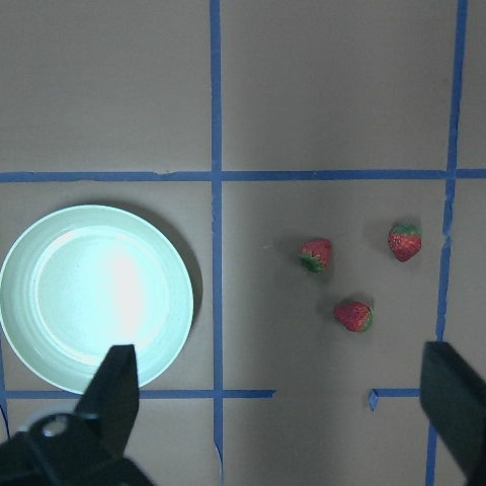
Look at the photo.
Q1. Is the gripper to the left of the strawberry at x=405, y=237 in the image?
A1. Yep

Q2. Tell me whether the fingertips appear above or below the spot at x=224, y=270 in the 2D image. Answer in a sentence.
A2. In the 2D image, the fingertips are below the spot at x=224, y=270.

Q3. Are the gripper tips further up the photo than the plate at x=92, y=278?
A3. Nope.

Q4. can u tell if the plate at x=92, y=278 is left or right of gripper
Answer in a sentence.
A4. The side of the gripper that the plate at x=92, y=278 is on is the left.

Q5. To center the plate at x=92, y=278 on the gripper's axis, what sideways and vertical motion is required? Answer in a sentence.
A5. The sideways and vertical offset from the gripper's axis to the plate at x=92, y=278 is 17.6 cm to the left and 6.8 cm down.

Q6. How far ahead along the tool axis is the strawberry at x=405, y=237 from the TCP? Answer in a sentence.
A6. The fingertips would draw even with the strawberry at x=405, y=237 after a forward move of 30.8 cm.

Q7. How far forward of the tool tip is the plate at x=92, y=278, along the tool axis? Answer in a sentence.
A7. The gripper's remaining advance to be level with the plate at x=92, y=278 is 32.0 cm.

